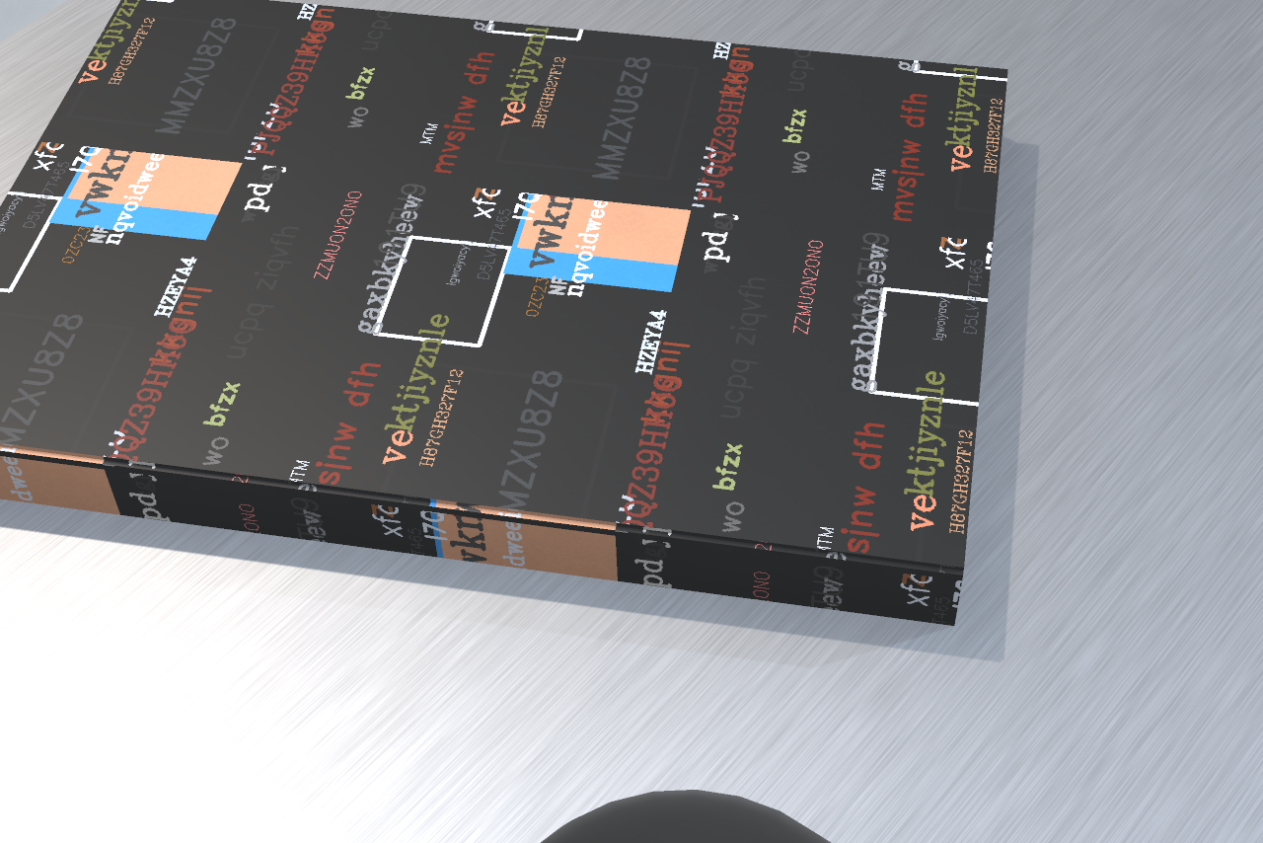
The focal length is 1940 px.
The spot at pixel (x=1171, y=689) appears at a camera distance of 34.9 cm.
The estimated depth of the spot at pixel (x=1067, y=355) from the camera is 40.4 cm.
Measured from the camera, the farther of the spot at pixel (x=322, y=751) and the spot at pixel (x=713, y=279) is the spot at pixel (x=713, y=279).
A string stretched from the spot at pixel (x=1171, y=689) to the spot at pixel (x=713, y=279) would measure 12.2 cm.
